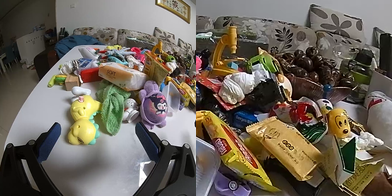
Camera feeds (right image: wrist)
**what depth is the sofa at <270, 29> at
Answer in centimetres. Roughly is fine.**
around 163 centimetres

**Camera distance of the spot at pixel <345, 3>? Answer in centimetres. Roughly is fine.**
around 192 centimetres

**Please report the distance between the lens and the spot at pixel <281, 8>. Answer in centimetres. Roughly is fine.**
around 177 centimetres

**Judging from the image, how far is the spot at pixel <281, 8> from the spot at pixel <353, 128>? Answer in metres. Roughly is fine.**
around 1.57 metres

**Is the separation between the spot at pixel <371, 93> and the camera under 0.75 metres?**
yes

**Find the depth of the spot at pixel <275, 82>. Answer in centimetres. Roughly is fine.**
around 34 centimetres

